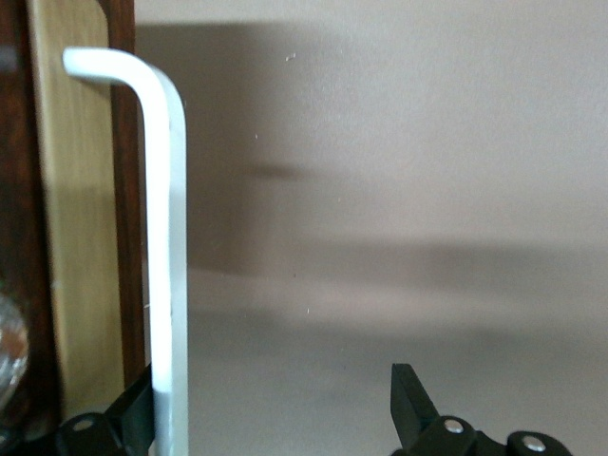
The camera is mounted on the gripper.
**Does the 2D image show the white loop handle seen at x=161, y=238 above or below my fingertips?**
Above.

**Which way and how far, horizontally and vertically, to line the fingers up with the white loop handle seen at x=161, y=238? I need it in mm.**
Left by 32 millimetres; up by 65 millimetres.

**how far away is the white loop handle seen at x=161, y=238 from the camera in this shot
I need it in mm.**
Roughly 108 millimetres.

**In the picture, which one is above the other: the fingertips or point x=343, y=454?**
The fingertips.

